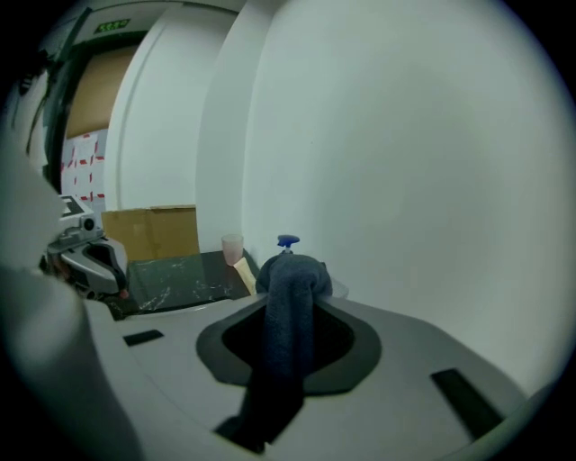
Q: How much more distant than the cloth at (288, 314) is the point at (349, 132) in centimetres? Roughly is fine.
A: 10
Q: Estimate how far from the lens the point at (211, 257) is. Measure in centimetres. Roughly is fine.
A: 50
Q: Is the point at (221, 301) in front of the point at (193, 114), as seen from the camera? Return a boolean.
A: True
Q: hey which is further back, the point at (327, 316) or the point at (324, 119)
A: point at (324, 119)
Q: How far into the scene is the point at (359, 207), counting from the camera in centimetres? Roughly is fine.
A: 18
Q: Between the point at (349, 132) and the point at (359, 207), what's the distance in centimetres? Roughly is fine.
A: 12
